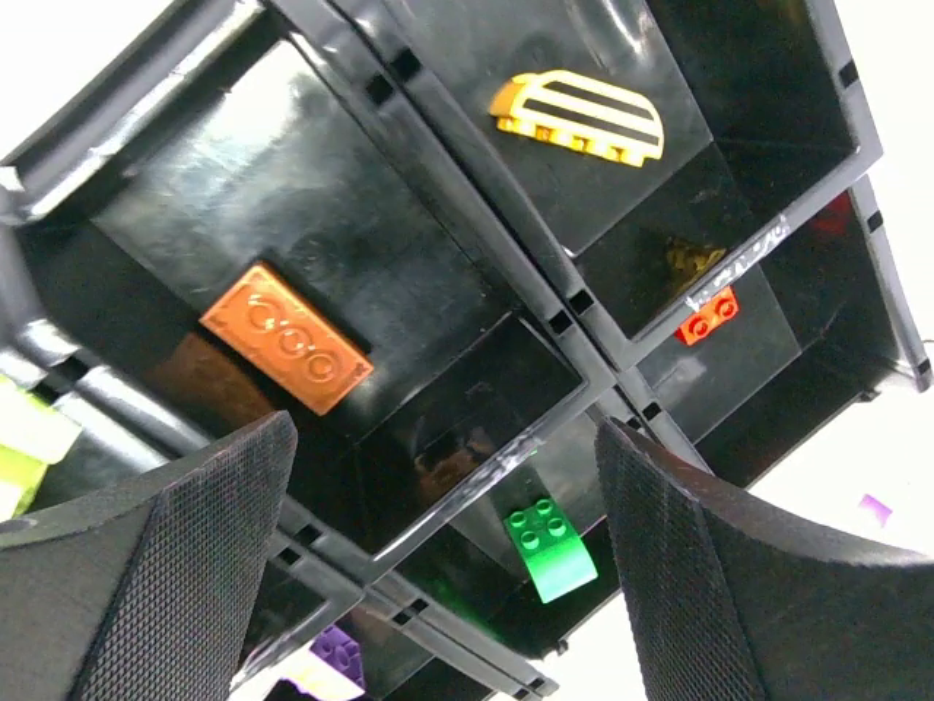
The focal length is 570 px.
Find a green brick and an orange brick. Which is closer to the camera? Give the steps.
Green brick: at (550, 548), depth ≈ 29.6 cm
Orange brick: at (285, 339), depth ≈ 22.9 cm
Compare the depths: 22.9 < 29.6
Closer to the camera: orange brick
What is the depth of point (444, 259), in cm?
24.8
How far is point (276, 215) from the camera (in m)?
0.22
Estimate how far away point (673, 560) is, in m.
0.09
